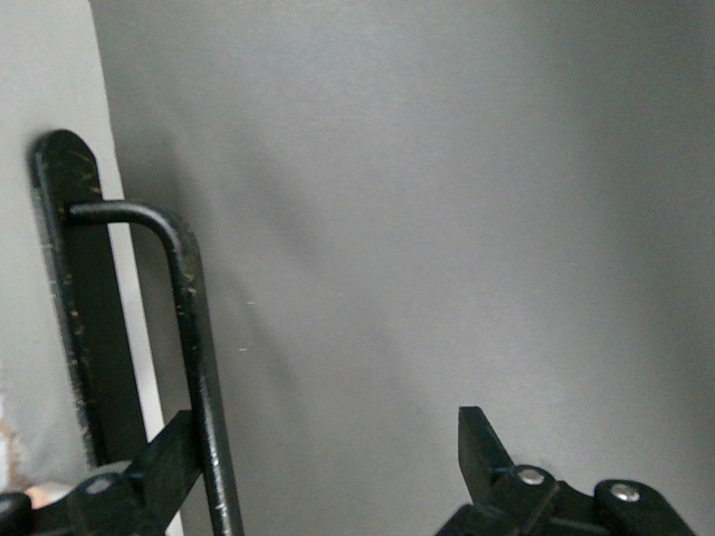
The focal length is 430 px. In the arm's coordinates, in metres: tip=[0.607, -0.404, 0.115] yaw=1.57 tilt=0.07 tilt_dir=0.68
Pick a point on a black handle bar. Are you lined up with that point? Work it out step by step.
Black handle bar: pixel (197, 369)
Going straight down, the gripper lands at: (337, 340)
Gap right in the image ≈ -0.044 m
Gap up in the image ≈ 0.033 m (measured parallel to the ground, though from here the point appears below the landing spot)
Image right, in the arm's axes = (cos(yaw), sin(yaw)) = (cos(1.57), sin(1.57)) = (0.001, 1.000)
Image up, in the arm's axes = (-sin(yaw), cos(yaw)) = (-1.000, 0.001)
Move = gap right · image right + gap up · image up = -0.044 · (0.001, 1.000) + 0.033 · (-1.000, 0.001) = (-0.033, -0.044) m
New position = tip + move = (0.607, -0.404) + (-0.033, -0.044) = (0.574, -0.448) m
Distance to move = √((-0.033)² + (-0.044)²) = 0.055 m
Lined up (within 0.02 m)? 0.055 ≥ 0.02, so no
